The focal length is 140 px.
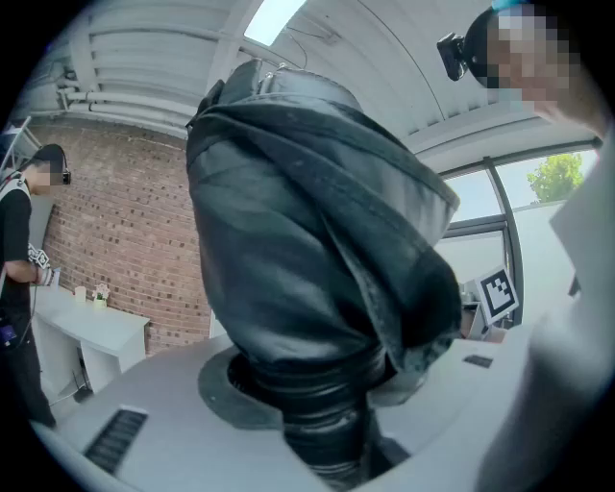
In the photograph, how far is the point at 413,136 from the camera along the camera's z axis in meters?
1.129

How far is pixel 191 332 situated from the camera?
0.992 m

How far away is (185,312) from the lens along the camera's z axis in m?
0.994

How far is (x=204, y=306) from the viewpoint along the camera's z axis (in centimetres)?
110.1
